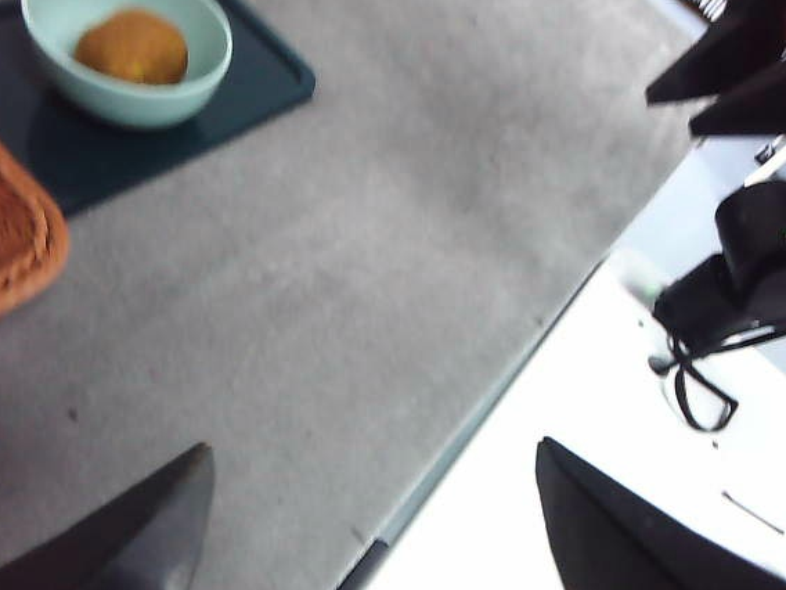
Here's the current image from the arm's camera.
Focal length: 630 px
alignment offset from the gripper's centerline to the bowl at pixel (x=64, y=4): 200 millimeters left; 111 millimeters up
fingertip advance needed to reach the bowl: 339 millimeters
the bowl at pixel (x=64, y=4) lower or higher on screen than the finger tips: higher
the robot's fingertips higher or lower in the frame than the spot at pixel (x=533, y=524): higher
